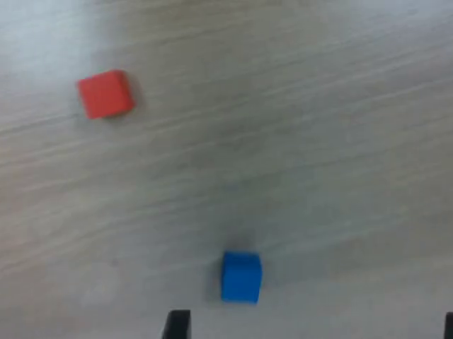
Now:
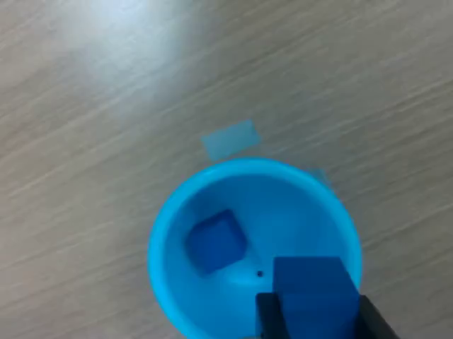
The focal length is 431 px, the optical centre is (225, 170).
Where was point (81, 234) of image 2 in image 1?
out of view
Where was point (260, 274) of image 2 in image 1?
out of view
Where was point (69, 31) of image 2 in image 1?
out of view
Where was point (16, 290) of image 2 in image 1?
out of view
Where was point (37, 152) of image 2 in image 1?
out of view
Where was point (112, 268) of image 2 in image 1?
out of view
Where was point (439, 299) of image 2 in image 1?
out of view
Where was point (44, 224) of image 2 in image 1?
out of view
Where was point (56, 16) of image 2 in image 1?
out of view
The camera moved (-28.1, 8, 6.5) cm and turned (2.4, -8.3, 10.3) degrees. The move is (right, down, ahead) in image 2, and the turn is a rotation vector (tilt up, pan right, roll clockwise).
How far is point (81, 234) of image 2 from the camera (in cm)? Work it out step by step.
Same point in image 1: out of view, so can't triangulate
Depth ≈ 28.5 cm
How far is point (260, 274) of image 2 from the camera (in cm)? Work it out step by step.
Same point in image 1: out of view, so can't triangulate
Depth ≈ 27.4 cm
